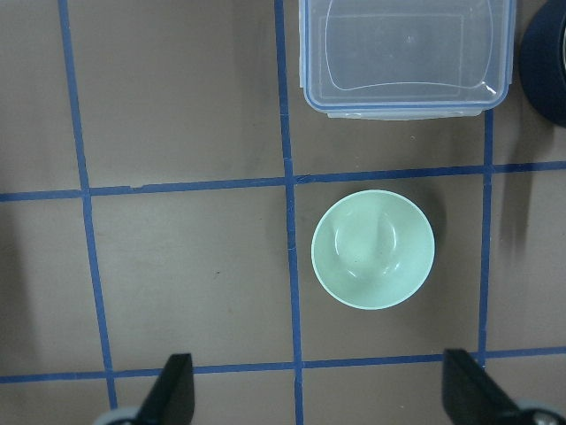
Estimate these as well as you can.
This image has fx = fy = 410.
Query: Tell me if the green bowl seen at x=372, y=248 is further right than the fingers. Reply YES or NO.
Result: YES.
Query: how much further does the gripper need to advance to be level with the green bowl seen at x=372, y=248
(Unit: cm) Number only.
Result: 34.1
